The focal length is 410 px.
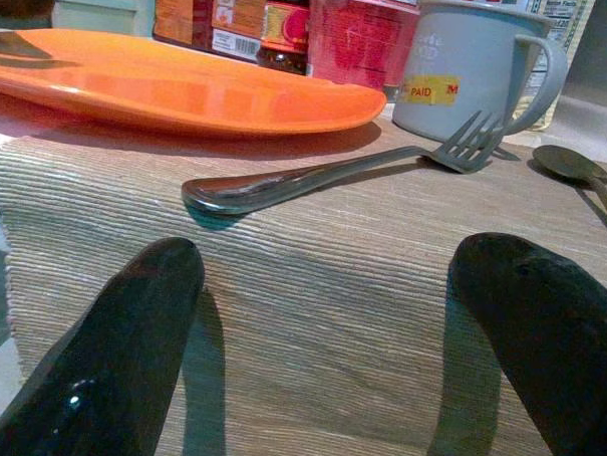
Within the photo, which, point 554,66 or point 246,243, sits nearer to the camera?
point 246,243

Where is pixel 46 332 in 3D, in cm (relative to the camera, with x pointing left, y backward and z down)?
(8.4, -13.1, 3.4)

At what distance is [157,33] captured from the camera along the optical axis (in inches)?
20.94

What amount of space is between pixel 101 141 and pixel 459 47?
204 millimetres

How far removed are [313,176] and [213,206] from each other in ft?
0.135

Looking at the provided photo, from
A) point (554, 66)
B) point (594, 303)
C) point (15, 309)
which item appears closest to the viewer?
point (594, 303)

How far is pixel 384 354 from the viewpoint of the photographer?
11.1 cm

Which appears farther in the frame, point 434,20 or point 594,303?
point 434,20

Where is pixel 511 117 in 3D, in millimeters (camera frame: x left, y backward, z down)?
(-131, -254, -70)

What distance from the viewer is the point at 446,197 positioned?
0.155 meters

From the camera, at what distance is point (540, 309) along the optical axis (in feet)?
0.238

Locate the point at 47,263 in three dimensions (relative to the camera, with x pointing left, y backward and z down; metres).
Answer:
(0.077, -0.120, 0.011)

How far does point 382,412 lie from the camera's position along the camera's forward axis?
12.0cm

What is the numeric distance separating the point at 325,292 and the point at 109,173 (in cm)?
7.1

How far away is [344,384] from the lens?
4.65 inches

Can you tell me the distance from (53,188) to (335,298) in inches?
3.31

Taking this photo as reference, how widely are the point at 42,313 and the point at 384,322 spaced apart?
0.107m

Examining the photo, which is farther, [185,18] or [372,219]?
[185,18]

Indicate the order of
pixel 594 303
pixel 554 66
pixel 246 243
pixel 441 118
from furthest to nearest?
pixel 441 118
pixel 554 66
pixel 246 243
pixel 594 303

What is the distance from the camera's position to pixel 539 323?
73 mm

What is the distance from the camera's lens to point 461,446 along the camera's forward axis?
0.119 m

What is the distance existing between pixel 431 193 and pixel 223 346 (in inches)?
3.74

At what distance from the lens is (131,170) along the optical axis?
0.120 m
